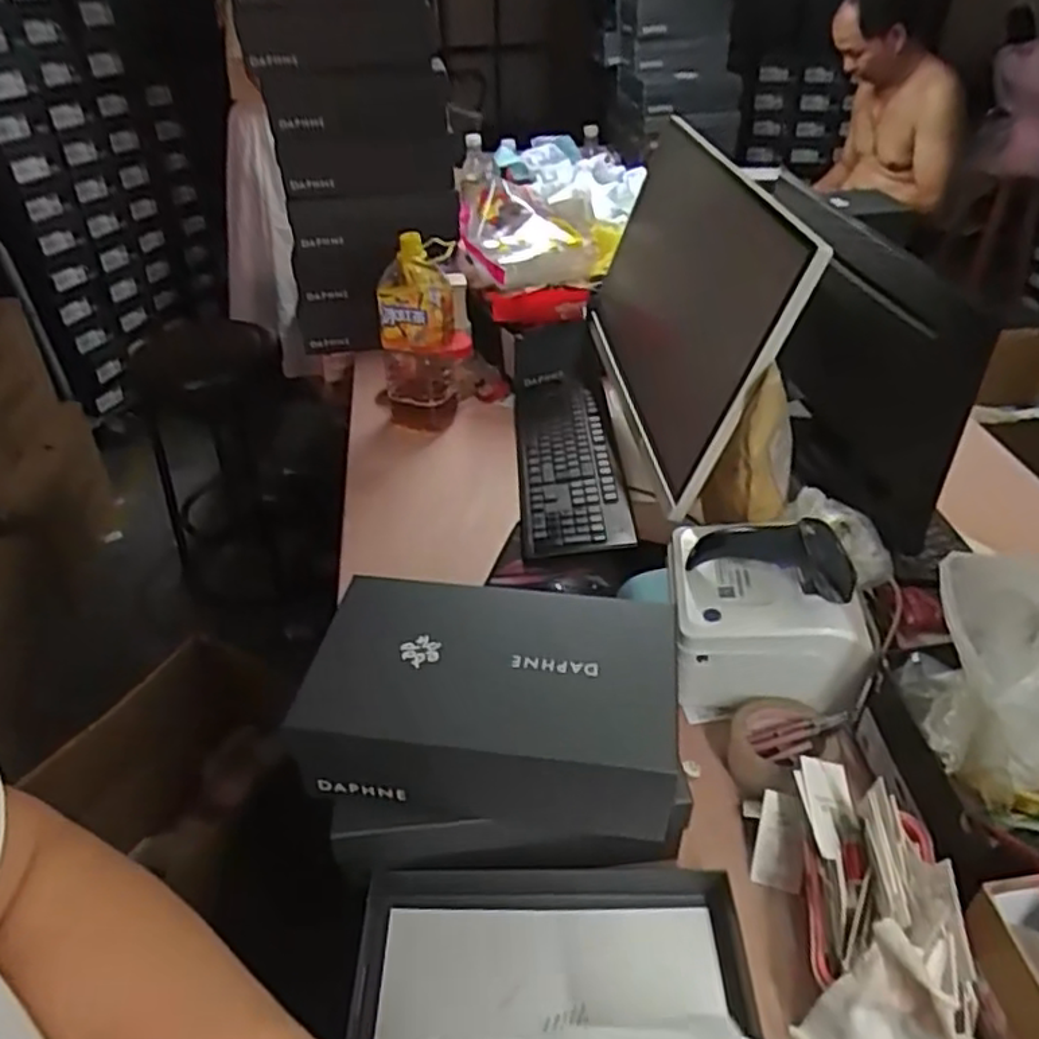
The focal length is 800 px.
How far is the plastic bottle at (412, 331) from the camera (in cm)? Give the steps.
Opposite edges: (410, 231), (423, 429)
Actual size ≈ 29.4 cm
Size in pixels = sqrt((423 - 410)^2 + (429 - 231)^2) = 198 px
Distance from the camera = focal length * actual size / size in pixels = 800 * 29.4 / 198 = 118.8 cm
